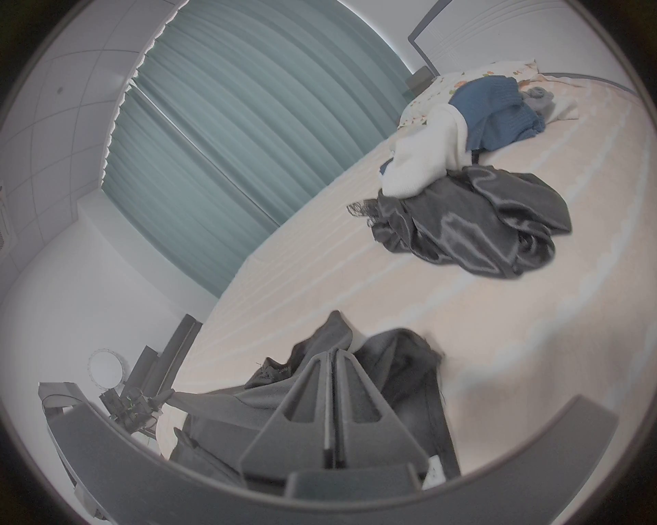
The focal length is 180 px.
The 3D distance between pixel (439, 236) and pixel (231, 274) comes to 236 cm.
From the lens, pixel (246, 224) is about 168 cm away.
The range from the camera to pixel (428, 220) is 18 cm.
